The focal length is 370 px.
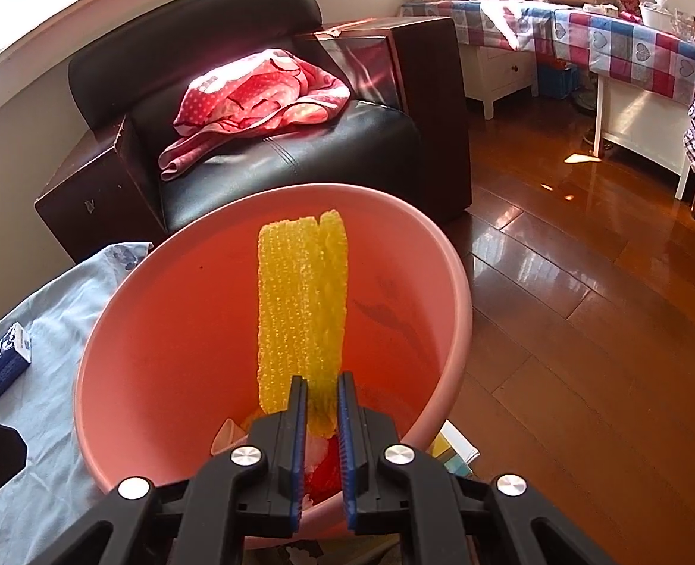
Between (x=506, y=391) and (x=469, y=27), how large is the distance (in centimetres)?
129.3

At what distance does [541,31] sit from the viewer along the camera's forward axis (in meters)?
0.90

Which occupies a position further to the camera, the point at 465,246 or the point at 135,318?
the point at 465,246

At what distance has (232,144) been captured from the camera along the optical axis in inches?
30.61

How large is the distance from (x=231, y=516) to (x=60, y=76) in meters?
1.34

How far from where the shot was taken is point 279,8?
0.90m

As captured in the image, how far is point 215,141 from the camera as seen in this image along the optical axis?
2.537 feet

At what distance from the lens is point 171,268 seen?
0.25 metres

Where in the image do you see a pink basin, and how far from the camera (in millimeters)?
[129, 351], 214 millimeters

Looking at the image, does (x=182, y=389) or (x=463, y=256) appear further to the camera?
(x=463, y=256)

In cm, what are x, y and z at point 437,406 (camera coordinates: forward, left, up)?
(11.8, -3.1, -4.2)

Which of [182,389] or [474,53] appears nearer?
[182,389]

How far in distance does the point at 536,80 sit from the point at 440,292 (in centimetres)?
185.7

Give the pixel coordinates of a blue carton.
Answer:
(5,361)

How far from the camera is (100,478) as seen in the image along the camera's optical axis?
12.0 cm

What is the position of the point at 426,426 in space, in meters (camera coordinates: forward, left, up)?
(0.114, -0.027, -0.048)

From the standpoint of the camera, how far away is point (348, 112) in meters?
0.78

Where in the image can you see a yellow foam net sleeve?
(300, 309)

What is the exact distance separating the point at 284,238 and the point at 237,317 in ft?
0.56

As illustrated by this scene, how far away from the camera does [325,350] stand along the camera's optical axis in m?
0.12
